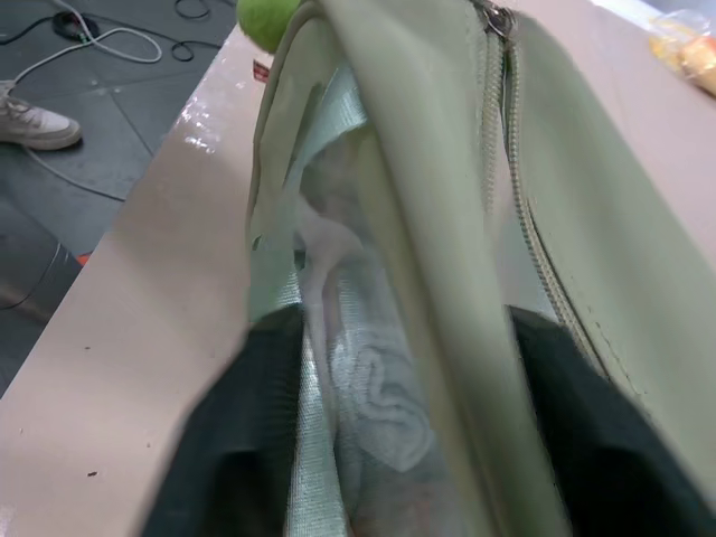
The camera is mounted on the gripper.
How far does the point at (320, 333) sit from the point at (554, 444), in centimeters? 6.4 cm
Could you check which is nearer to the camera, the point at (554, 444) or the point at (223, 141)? The point at (554, 444)
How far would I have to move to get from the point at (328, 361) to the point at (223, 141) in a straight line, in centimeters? 20.0 cm
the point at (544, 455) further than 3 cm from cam Yes
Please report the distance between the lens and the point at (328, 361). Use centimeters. 11.3 cm
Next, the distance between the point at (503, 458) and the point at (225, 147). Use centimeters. 24.7 cm
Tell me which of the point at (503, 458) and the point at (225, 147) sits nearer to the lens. The point at (503, 458)
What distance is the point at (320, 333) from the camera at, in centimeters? 11.7 cm
